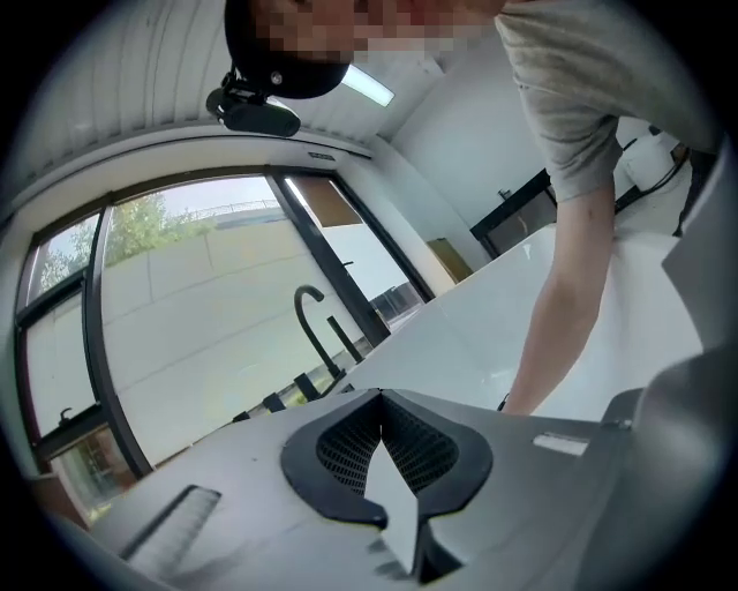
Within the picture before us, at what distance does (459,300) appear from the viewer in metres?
0.54

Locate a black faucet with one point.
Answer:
(308,328)

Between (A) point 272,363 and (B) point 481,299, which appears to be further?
(A) point 272,363

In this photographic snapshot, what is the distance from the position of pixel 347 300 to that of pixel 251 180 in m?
1.48

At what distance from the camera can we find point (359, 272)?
1.53m

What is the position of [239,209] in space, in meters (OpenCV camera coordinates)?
(-1.063, -0.709, 1.107)

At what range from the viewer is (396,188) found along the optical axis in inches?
81.80

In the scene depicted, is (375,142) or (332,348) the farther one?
(375,142)

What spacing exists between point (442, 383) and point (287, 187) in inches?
76.09

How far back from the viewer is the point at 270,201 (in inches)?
51.30

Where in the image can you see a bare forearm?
(567, 304)

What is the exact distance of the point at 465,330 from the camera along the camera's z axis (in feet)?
1.73

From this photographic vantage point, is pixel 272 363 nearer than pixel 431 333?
No

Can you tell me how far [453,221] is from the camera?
6.211 ft

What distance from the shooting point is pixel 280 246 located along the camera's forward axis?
1196 mm

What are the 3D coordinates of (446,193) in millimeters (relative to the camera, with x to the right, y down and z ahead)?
(946, -1328, 1916)

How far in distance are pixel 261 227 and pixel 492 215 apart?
225.3cm

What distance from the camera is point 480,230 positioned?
1.70 metres

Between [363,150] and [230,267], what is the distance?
2260 millimetres
